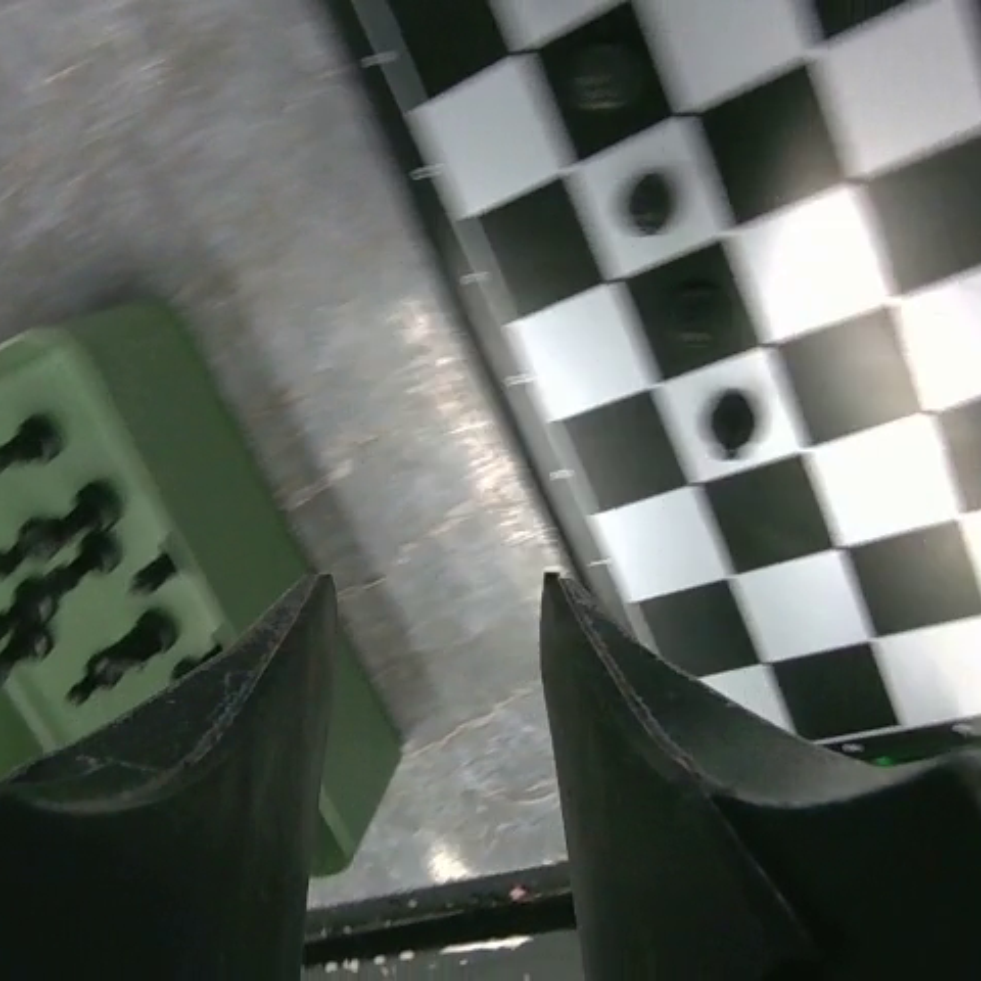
In this wrist camera shot, should the black pawn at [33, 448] be moved to the right or to the left to line up with the gripper? Answer in JSON.
Answer: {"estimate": "right"}
i'm wondering: would 6 cm forward take the fingertips past the black pawn? Answer in JSON.
Answer: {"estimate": false}
